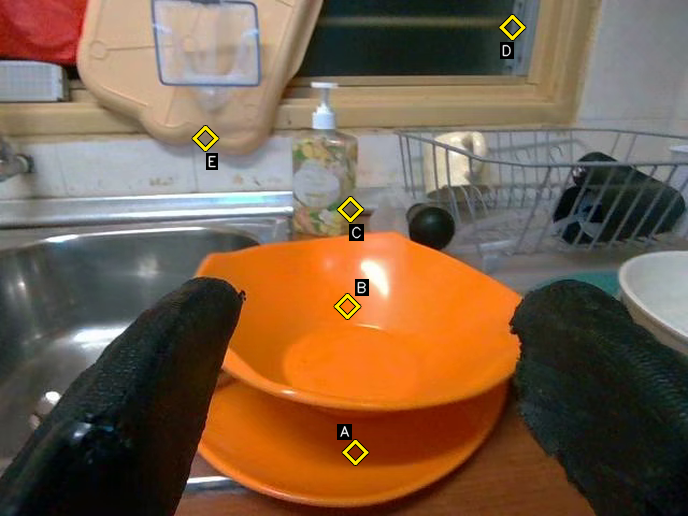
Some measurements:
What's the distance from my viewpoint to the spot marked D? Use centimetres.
69.1
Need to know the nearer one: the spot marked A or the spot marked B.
spot marked A
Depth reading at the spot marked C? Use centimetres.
54.9
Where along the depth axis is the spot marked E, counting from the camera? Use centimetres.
61.1
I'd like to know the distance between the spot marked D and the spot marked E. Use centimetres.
51.5
